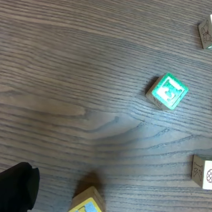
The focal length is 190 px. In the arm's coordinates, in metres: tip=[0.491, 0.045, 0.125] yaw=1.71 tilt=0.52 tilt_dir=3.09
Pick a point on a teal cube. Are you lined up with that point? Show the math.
Teal cube: at (167, 91)
Where the gripper would land: (113, 142)
Offset right in the picture ≈ 0.053 m
Offset up in the picture ≈ 0.057 m
Picture right, in the arm's axes = (cos(yaw), sin(yaw)) = (cos(1.71), sin(1.71)) = (-0.139, 0.990)
Picture up, in the arm's axes = (-sin(yaw), cos(yaw)) = (-0.990, -0.139)
Move = offset right · picture right + offset up · picture up = 0.053 · (-0.139, 0.990) + 0.057 · (-0.990, -0.139) = (-0.064, 0.045) m
New position = tip + move = (0.491, 0.045) + (-0.064, 0.045) = (0.427, 0.090) m
Length of the move = √((-0.064)² + 0.045²) = 0.078 m
Lined up (within 0.02 m)? 0.078 ≥ 0.02, so no
